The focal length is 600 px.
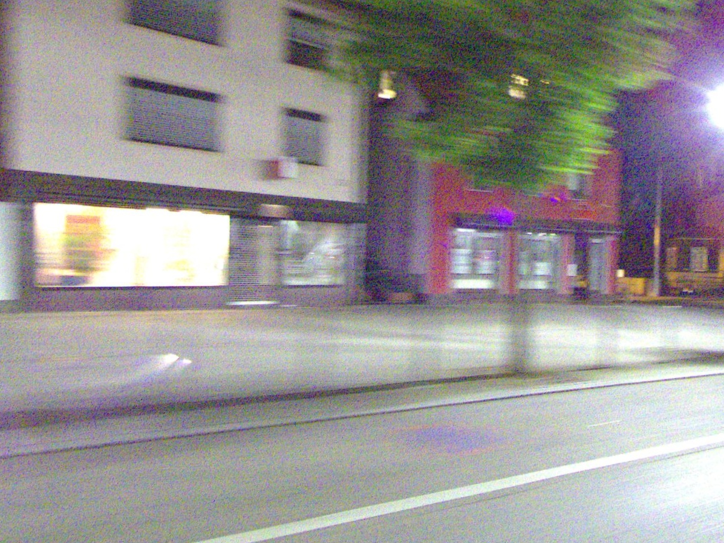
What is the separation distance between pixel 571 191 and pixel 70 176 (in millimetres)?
17728

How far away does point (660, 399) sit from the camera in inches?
271

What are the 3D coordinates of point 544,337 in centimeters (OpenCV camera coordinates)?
(385, 134, 1252)

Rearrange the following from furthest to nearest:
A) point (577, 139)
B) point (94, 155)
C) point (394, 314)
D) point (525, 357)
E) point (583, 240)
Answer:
point (583, 240) → point (394, 314) → point (94, 155) → point (525, 357) → point (577, 139)

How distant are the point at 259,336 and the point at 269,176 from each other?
6844 millimetres

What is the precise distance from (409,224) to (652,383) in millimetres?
14066

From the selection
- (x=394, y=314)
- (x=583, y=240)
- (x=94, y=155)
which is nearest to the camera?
(x=94, y=155)

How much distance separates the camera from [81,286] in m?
14.4

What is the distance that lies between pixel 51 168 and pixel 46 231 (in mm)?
1537

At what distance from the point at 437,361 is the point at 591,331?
660 cm

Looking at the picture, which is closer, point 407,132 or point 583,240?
point 407,132

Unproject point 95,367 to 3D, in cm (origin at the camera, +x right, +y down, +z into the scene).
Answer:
(-355, 123, 796)

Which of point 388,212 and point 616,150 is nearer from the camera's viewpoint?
point 388,212

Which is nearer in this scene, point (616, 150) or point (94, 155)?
point (94, 155)

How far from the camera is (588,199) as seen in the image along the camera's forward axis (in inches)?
932

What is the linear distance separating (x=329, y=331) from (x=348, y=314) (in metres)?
3.20

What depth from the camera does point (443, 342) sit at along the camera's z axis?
37.6 ft

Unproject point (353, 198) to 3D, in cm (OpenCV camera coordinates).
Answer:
(-27, -224, 1899)

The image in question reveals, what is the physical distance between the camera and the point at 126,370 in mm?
7755

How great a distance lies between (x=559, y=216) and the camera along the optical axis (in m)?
23.2

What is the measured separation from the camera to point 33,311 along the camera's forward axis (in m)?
13.4

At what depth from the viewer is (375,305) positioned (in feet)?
60.8

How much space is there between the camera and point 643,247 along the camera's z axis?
4797cm
